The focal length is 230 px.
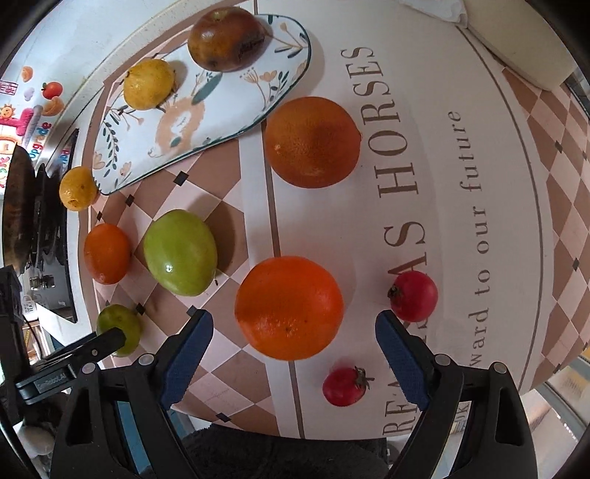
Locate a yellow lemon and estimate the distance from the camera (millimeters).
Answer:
(149, 84), 141 millimeters

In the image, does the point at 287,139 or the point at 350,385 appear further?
the point at 350,385

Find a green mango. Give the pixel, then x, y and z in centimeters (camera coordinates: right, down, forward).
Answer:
(180, 252), at (-7.2, 0.2, 13.4)

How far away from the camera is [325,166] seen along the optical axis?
11.1 cm

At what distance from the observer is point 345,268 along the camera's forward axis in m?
0.151

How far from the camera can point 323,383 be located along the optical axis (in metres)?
0.144

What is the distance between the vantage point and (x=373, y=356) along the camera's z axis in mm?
148

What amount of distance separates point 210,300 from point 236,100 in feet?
0.561

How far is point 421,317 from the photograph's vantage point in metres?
0.118

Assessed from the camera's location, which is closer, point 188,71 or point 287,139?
point 287,139

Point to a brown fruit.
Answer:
[226,38]

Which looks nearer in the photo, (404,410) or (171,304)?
(404,410)

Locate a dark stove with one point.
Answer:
(22, 206)

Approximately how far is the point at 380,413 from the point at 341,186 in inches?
7.39

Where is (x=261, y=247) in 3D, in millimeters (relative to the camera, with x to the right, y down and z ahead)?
(-23, -3, 165)

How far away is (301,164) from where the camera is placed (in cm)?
11.1

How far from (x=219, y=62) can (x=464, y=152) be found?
0.206 metres

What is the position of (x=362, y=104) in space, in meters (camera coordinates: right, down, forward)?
(0.053, -0.111, 0.141)

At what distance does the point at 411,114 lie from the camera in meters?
0.132

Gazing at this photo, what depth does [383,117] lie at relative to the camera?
0.138 meters

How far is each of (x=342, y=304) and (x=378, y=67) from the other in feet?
0.620

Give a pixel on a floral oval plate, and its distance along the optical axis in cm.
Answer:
[221,107], 16.1 cm
